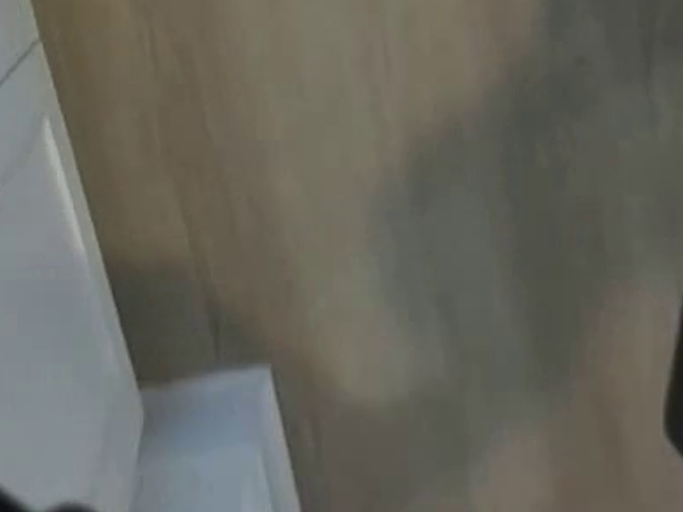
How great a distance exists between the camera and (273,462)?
1.295 meters

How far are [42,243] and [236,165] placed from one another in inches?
12.11

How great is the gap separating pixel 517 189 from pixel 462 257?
8.7 centimetres

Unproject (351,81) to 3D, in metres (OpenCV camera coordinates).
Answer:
(0.008, -0.169, 1.261)

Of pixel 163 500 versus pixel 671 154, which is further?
pixel 671 154

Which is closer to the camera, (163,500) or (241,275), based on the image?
(163,500)

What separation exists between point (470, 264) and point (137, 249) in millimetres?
335

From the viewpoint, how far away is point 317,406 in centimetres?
137.6

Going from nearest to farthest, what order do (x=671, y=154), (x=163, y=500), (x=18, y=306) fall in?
1. (x=18, y=306)
2. (x=163, y=500)
3. (x=671, y=154)

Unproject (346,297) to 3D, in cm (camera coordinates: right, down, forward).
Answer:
(0.2, 4.2, 133.7)

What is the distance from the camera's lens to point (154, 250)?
4.337 feet

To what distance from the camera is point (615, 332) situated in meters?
1.363

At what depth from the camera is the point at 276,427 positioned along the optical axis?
4.391ft

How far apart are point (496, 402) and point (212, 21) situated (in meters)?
0.489

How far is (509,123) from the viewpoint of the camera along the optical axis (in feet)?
4.202

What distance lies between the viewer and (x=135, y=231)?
1316 millimetres

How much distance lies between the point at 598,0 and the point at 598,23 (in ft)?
0.069

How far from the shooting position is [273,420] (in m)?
1.323

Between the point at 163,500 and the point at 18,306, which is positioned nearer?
the point at 18,306

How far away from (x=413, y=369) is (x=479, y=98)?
0.289m

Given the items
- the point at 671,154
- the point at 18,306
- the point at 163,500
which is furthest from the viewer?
the point at 671,154

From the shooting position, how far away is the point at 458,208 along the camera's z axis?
1310 mm

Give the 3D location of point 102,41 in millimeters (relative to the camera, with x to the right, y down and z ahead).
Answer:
(-236, -214, 1249)
